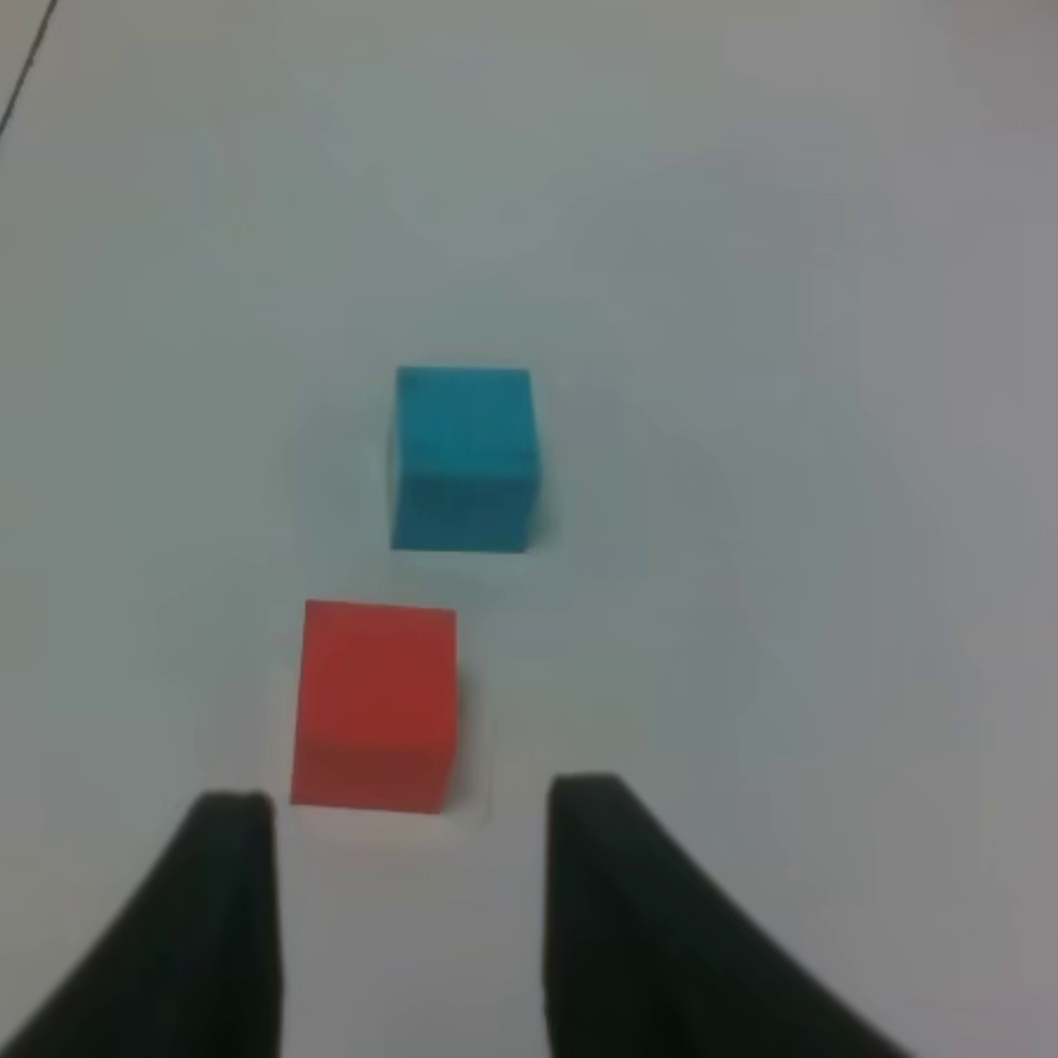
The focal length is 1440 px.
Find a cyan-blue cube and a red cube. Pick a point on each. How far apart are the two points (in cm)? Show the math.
Cyan-blue cube: at (469, 443), depth ≈ 41.3 cm
Red cube: at (375, 749), depth ≈ 35.9 cm
Offset in the image plane ≈ 8.3 cm
Depth offset = 41.3 − 35.9 = 5.4 cm
Distance = √(offset in the image plane² + depth offset²) = √(8.3² + 5.4²) = 9.9 cm
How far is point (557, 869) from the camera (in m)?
0.11
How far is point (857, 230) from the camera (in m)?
0.55
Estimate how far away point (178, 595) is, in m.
0.42
